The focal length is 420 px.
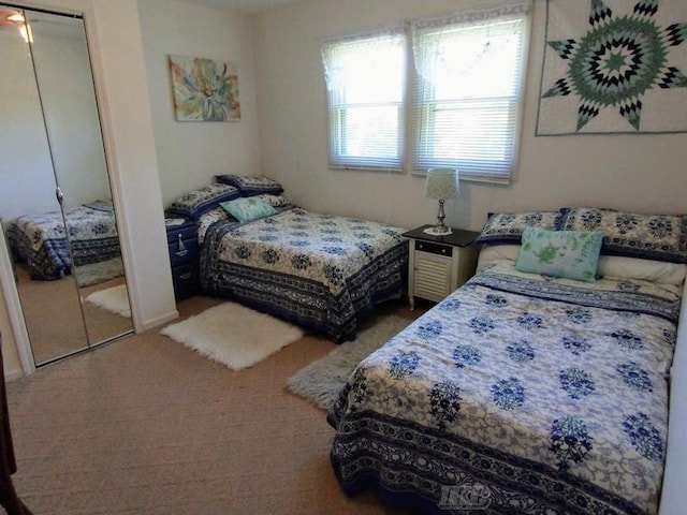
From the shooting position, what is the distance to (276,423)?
215cm

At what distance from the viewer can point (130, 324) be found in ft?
10.1

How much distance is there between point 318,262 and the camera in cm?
292

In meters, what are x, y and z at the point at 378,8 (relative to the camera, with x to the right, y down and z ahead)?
(0.29, -2.05, 3.43)

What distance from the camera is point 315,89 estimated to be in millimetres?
4020

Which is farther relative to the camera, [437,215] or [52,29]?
[437,215]

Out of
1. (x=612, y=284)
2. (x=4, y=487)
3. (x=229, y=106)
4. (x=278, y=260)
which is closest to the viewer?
(x=4, y=487)

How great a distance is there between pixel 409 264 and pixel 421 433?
1888mm

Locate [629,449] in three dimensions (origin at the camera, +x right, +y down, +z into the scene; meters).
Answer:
(0.83, 0.56, 1.22)

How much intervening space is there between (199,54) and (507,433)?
4.01 meters

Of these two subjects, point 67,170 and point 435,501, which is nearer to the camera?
point 435,501

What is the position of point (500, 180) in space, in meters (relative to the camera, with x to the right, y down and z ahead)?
(1.19, -0.58, 3.15)

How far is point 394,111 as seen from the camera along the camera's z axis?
3.58m

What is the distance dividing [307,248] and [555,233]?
1665mm

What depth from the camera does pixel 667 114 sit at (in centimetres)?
248

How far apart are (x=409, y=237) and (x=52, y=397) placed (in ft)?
8.28

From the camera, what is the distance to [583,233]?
2.53 m

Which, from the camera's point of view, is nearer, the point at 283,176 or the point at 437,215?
the point at 437,215

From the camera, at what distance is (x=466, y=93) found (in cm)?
318

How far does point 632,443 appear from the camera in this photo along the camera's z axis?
1231mm

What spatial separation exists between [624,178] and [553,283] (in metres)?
0.93

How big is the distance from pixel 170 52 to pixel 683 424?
4.18 m

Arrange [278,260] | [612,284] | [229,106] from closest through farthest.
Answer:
[612,284], [278,260], [229,106]
